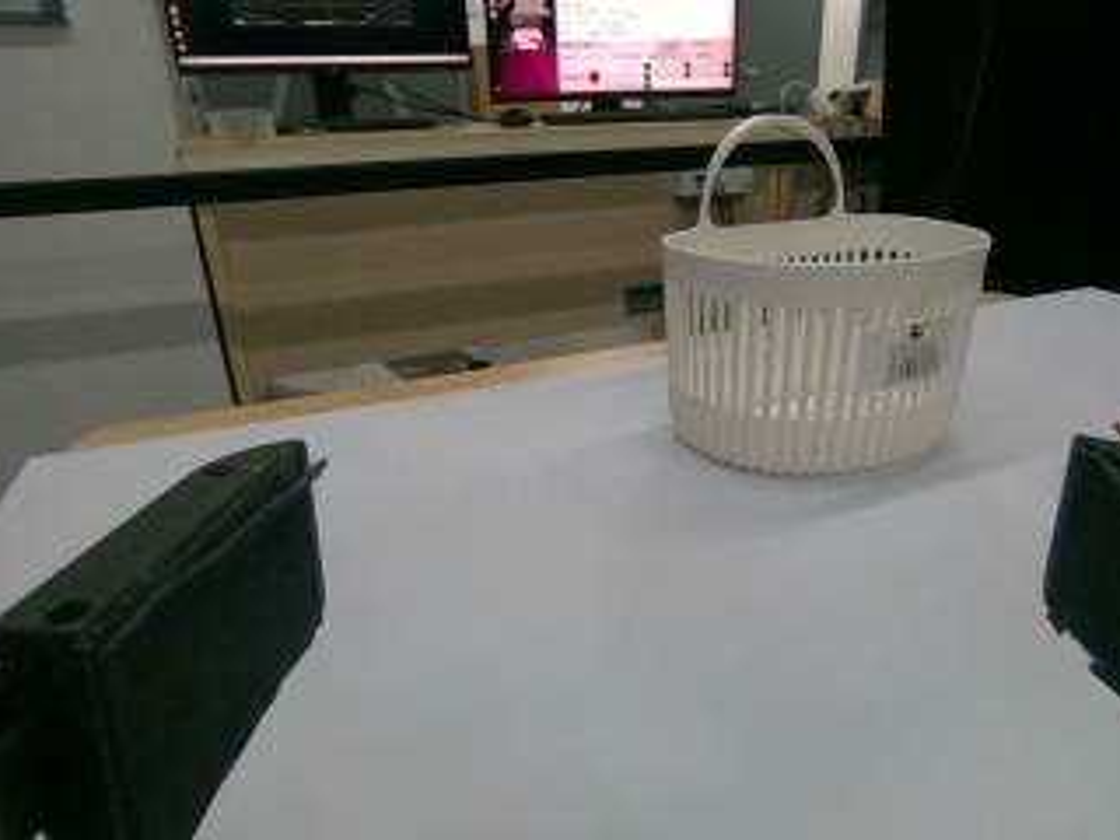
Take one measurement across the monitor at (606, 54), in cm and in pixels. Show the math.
Real size ≈ 60.8 cm
Opposite edges: (488, 54), (736, 54)
Size in pixels = 736 − 488 = 248 px
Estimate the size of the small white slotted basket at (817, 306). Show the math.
Real size ≈ 14.1 cm
Opposite edges: (667, 270), (968, 335)
Size in pixels = √((968 − 667)² + (335 − 270)²) = 308 px
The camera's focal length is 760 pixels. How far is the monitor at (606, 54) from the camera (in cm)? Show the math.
Distance = focal length × real size / size in pixels = 760 × 60.8 / 248 = 186.3 cm
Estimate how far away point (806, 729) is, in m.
0.213
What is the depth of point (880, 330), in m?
0.323
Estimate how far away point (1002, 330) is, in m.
0.565
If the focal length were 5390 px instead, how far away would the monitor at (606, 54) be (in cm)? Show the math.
Distance = focal length × real size / size in pixels = 5390 × 60.8 / 248 = 1321.4 cm
